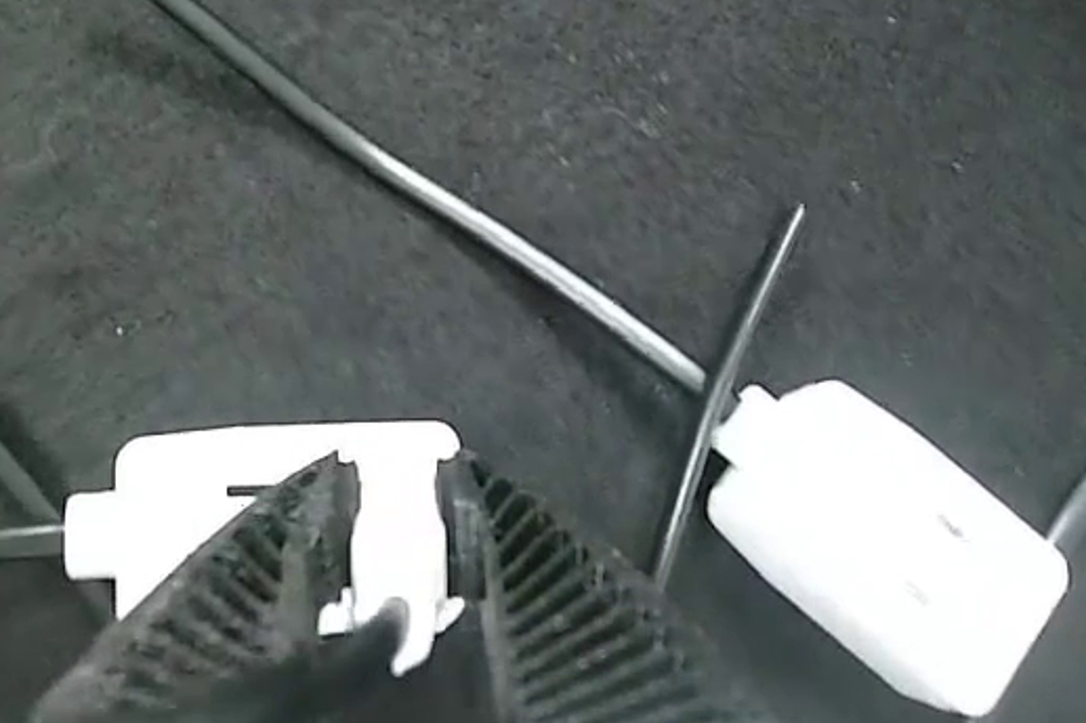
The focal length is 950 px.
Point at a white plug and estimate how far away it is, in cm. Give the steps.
Pixel: (895, 551)
Endpoints: (731, 414), (1023, 657)
Size in pixels = sqrt((1023 - 731)^2 + (657 - 414)^2) = 380 px
Real size: about 5.6 cm
Distance from the camera = focal length * real size / size in pixels = 950 * 5.6 / 380 = 14.0 cm
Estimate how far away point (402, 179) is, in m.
0.163
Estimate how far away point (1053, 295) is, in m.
0.177
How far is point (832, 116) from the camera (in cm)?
17.7
